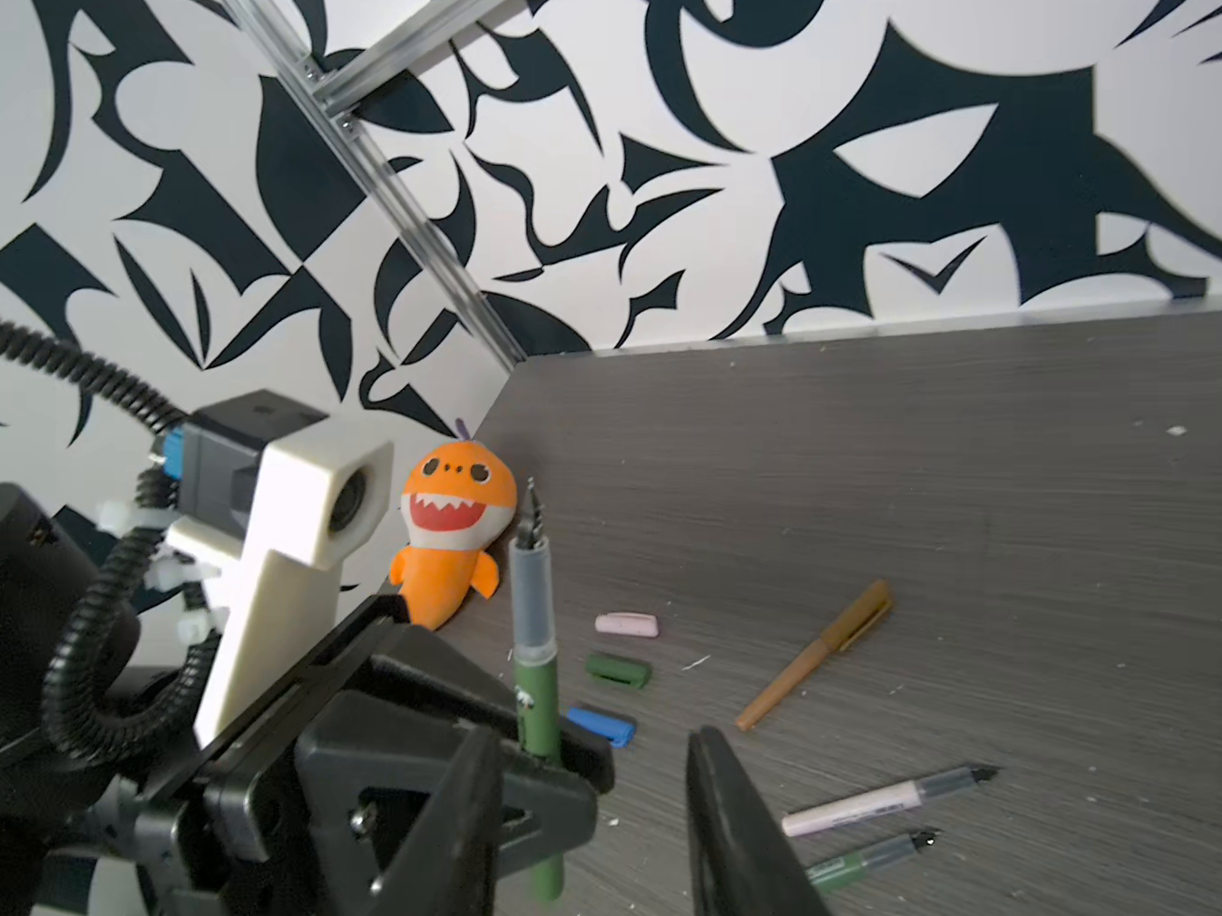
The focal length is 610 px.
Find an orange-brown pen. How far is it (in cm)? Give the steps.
Pixel: (816, 654)
Endpoints: (742, 730), (890, 588)
Span in the image = sqrt((890 - 742)**2 + (730 - 588)**2) = 205 px
Real span ~ 13.7 cm
Depth = focal length * real span / span in the image = 610 * 13.7 / 205 = 40.8 cm
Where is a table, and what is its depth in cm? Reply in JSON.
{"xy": [1085, 469], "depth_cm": 41.9}
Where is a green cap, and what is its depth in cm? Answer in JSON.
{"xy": [617, 669], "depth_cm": 49.2}
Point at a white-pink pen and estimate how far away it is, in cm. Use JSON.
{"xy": [877, 800], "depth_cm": 35.2}
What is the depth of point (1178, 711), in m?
0.32
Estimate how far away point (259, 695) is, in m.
0.18
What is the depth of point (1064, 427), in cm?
44.5
